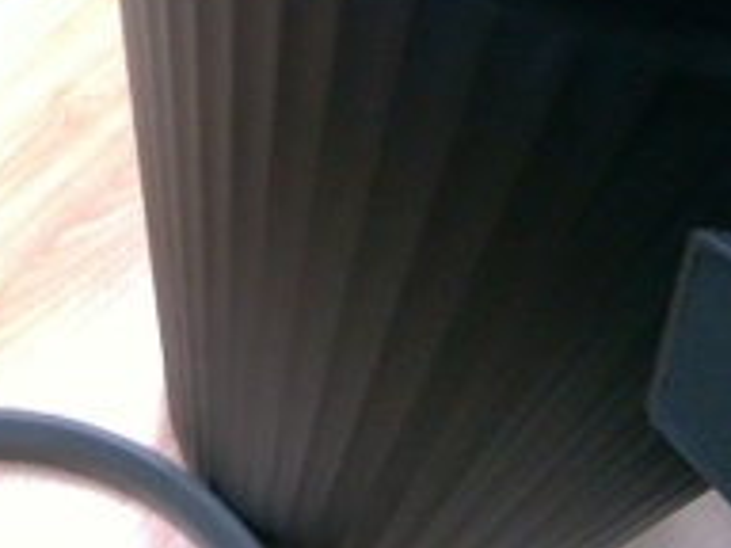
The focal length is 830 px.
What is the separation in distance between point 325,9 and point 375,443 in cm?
11.2

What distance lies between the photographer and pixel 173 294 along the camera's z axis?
0.217 meters

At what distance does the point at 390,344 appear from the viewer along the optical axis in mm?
165

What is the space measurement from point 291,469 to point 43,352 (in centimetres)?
16.1

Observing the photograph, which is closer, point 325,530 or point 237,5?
point 237,5

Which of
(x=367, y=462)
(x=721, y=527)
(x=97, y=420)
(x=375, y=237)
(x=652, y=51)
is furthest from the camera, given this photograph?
(x=721, y=527)

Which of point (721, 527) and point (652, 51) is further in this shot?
point (721, 527)

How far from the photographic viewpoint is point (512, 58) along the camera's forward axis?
0.109 metres

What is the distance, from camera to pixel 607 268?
0.131 m

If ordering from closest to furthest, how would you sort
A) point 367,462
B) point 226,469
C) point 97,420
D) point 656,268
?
point 656,268 → point 367,462 → point 226,469 → point 97,420

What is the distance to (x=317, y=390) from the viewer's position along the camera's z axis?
0.623 feet

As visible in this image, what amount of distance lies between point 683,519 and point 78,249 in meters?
0.279

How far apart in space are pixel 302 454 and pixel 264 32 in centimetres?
12.6

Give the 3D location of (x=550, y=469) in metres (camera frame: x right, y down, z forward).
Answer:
(0.039, 0.043, 0.190)

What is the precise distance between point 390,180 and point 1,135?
1.139 feet

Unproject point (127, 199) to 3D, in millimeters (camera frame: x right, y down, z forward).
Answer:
(-119, -37, 401)

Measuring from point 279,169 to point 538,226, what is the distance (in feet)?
0.145

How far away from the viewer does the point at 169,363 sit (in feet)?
0.906

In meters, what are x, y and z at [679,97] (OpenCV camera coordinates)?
(0.036, -0.021, 0.108)

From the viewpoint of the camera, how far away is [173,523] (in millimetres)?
303

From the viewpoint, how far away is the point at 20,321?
34.6 cm

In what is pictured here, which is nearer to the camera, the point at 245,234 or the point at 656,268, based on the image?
the point at 656,268

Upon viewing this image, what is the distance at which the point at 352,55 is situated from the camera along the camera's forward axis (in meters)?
0.118
